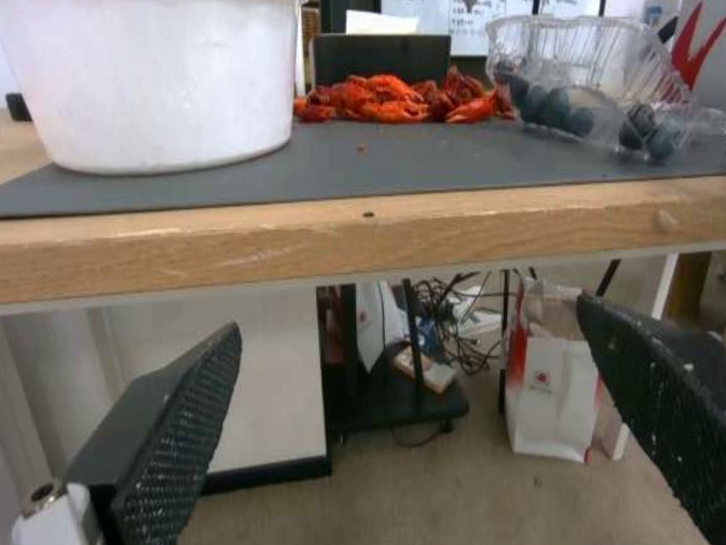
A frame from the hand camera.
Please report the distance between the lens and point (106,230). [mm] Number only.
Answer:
199
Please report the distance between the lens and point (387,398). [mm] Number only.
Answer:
1266
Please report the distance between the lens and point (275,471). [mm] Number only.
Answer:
1103
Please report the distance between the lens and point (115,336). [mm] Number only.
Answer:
939
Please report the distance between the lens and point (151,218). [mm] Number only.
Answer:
211
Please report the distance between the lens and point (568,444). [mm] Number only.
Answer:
1122
